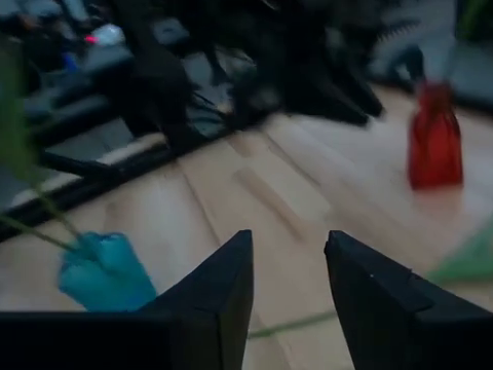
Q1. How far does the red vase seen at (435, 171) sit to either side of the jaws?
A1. 17.3 cm to the right

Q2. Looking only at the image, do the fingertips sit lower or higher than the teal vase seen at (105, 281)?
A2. higher

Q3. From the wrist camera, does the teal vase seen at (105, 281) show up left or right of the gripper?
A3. left

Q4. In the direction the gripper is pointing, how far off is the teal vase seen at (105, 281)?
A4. 15.4 cm

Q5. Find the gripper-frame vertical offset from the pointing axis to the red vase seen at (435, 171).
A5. 5.3 cm down

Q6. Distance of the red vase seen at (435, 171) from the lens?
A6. 35.3 cm

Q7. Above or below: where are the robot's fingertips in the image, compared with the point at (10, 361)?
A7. above

